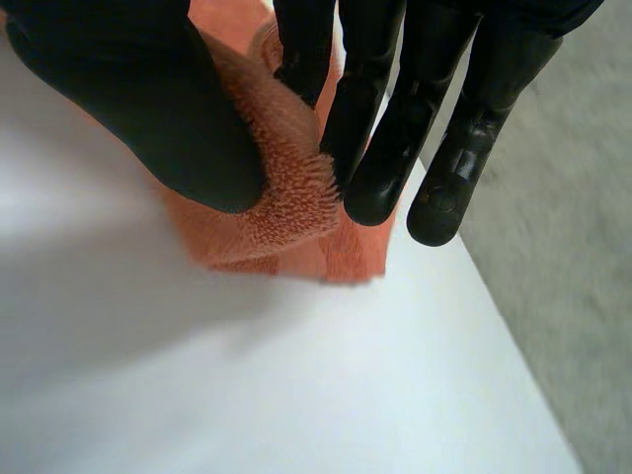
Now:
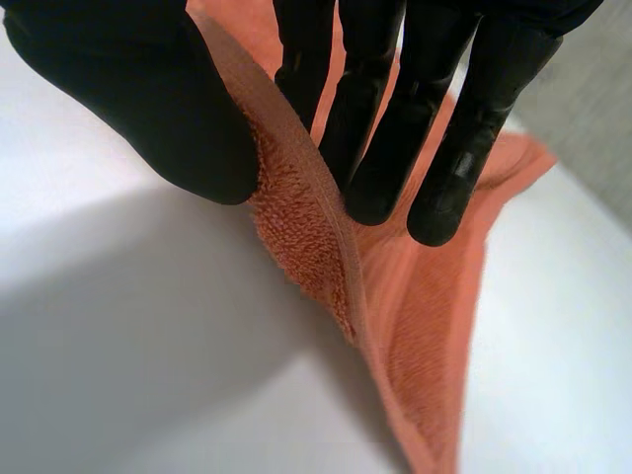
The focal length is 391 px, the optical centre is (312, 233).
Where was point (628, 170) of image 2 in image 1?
[548, 297]
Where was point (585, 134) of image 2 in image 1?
[516, 247]
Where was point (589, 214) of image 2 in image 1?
[496, 338]
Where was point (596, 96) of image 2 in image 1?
[536, 212]
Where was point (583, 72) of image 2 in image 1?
[529, 183]
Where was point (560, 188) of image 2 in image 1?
[475, 300]
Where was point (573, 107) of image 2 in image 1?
[512, 215]
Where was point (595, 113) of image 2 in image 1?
[532, 228]
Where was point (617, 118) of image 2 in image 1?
[550, 241]
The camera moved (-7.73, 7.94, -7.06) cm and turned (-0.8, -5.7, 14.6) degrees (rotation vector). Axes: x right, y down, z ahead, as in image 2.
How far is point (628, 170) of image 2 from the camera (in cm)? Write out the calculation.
Same point in image 1: (548, 297)
Lens distortion: small
Corrected for the turn = (548, 297) rotated by (0.8, 5.7, -14.6) degrees = (613, 225)
Parallax in y = 225 - 170 = 55 px
Pixels from centre = 225 - 233 = -8 px
Depth = (focal length * move down - pixels from centre * move ahead) / parallax = (391 * 7.94 - (-8) * (-7.06)) / 55 = (3104.54 - 56.48) / 55 = 3048.06 / 55 = 55.4 cm
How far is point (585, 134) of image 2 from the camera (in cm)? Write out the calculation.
Same point in image 1: (516, 247)
Lens distortion: small
Corrected for the turn = (516, 247) rotated by (0.8, 5.7, -14.6) degrees = (564, 182)
Parallax in y = 182 - 134 = 48 px
Pixels from centre = 182 - 233 = -51 px
Depth = (focal length * move down - pixels from centre * move ahead) / parallax = (391 * 7.94 - (-51) * (-7.06)) / 48 = (3104.54 - 360.06) / 48 = 2744.48 / 48 = 57.2 cm
